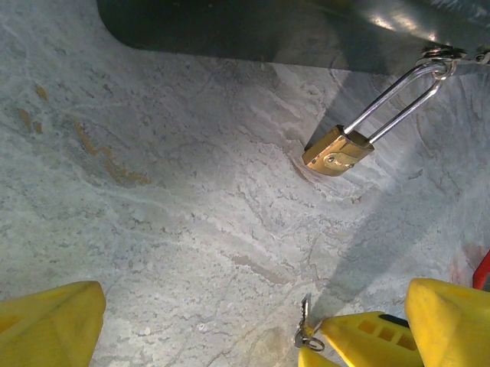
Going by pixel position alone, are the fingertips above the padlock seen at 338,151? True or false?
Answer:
False.
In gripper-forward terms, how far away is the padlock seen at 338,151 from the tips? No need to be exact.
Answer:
7 centimeters.
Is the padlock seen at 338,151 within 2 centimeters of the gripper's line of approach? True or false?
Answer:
False.
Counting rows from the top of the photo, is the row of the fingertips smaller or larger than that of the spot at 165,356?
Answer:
Smaller.
